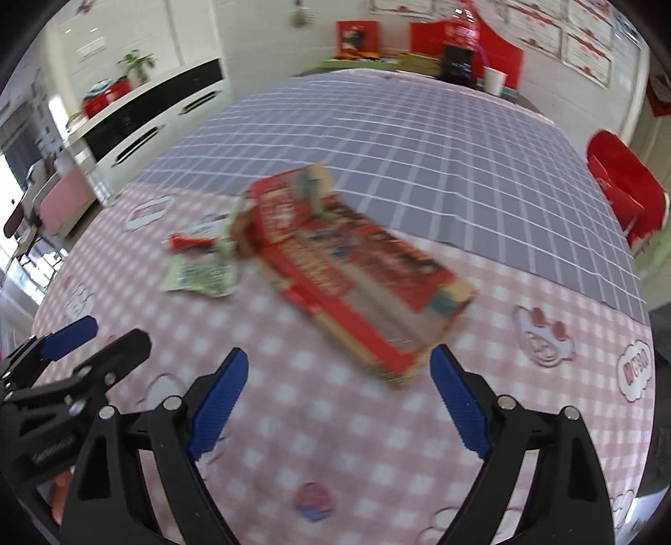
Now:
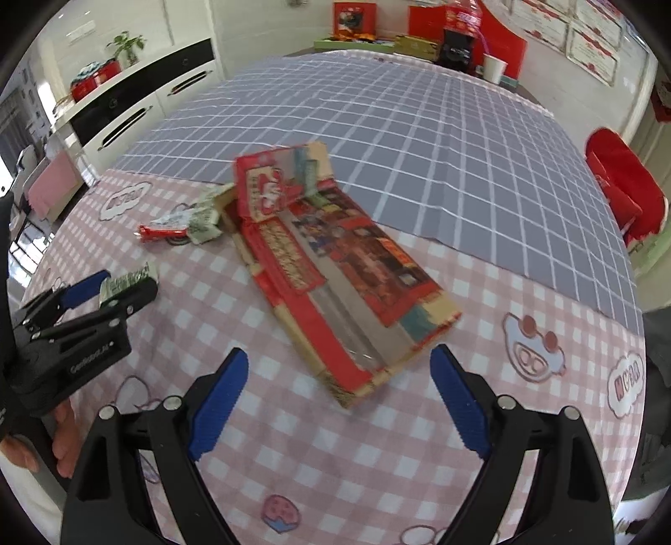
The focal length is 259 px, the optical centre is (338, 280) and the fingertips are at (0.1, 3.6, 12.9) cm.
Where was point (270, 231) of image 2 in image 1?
[291, 249]
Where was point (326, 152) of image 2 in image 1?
[336, 170]
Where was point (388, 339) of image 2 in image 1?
[420, 323]
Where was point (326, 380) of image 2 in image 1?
[360, 367]
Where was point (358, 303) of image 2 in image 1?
[387, 297]
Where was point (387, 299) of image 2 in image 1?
[412, 289]
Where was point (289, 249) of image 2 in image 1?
[313, 262]
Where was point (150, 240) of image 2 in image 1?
[180, 247]
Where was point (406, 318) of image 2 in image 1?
[432, 302]
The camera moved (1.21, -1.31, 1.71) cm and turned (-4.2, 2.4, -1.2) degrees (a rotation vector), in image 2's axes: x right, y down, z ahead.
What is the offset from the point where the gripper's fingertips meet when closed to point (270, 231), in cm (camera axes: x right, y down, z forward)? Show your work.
Match in image 1: (291, 249)
Lens distortion: too large to triangulate
Depth by eye ≈ 17.7 cm
Right of the camera ≈ -4.8 cm
Down from the camera ≈ -3.5 cm
From the fingertips = (right, down, depth) - fingertips = (-4.8, -3.5, 17.7) - (0.1, 3.6, 12.9) = (-4.9, -7.1, 4.8) cm
If I closed now, would that point be between the fingertips? no
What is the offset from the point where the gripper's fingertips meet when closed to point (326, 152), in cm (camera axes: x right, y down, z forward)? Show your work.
Match in image 1: (336, 170)
Lens distortion: too large to triangulate
Depth by eye ≈ 19.3 cm
Right of the camera ≈ -1.0 cm
Down from the camera ≈ -10.5 cm
From the fingertips = (right, down, depth) - fingertips = (-1.0, -10.5, 19.3) - (0.1, 3.6, 12.9) = (-1.1, -14.1, 6.4) cm
If I closed now, would that point be between the fingertips? no
